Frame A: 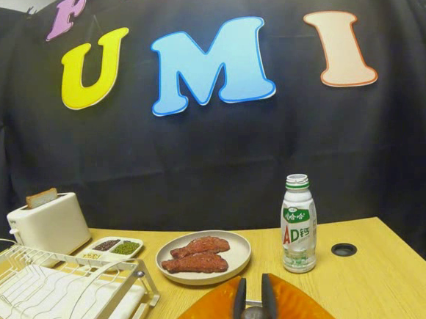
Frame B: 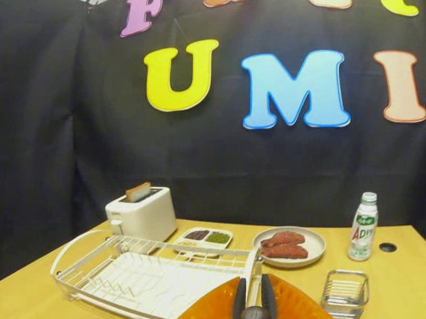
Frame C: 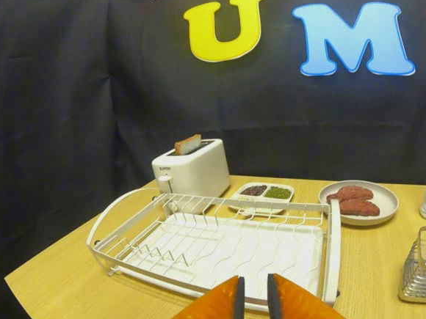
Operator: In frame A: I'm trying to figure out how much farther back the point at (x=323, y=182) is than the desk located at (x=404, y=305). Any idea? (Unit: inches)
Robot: 14.9 inches
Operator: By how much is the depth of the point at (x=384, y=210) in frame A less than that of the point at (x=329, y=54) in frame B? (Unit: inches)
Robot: 5.0 inches
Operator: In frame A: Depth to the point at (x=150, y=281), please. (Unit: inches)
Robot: 13.5 inches
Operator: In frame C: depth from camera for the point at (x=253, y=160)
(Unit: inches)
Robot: 31.7 inches
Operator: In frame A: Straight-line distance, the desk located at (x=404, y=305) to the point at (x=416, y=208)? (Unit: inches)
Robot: 18.4 inches
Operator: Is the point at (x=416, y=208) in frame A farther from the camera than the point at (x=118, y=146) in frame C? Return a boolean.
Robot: false
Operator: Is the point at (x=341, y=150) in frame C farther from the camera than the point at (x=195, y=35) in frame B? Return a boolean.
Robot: false
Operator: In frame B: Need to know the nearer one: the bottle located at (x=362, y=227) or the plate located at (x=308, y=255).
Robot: the bottle
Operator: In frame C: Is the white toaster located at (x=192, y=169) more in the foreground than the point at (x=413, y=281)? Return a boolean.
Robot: false
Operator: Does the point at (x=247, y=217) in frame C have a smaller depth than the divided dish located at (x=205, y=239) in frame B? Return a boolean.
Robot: true
